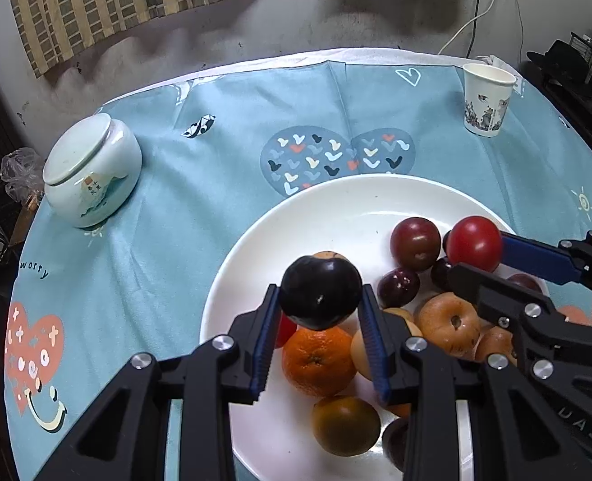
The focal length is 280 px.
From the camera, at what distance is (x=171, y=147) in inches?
11.95

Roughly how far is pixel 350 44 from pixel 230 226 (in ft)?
2.857

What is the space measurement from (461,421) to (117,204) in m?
0.371

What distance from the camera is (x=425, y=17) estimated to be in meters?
0.642

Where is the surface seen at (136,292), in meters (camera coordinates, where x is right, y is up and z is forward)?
(-0.140, -0.047, 0.211)

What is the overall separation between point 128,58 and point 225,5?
39.2cm

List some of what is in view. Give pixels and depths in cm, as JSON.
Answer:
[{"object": "dark plum", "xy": [320, 292], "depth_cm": 10.5}, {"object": "counter", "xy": [174, 204], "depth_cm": 26.2}, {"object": "white plate", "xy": [246, 295], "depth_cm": 19.1}, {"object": "orange", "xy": [318, 361], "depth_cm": 14.2}, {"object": "lidded jar", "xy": [91, 169], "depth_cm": 21.7}, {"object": "paper cup", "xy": [488, 100], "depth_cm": 23.6}]

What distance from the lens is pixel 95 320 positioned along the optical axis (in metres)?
0.204

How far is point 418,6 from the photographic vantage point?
0.607m

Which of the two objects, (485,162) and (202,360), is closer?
(202,360)

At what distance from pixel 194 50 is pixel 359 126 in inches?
30.79

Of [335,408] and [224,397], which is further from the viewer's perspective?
[335,408]

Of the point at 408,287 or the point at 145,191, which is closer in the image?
the point at 408,287

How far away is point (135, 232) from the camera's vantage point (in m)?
0.250

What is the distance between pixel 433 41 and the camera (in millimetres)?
723

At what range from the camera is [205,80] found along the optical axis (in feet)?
1.263

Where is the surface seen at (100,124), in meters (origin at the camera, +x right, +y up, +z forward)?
(-0.221, 0.122, 0.231)

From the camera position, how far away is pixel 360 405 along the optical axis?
131 mm
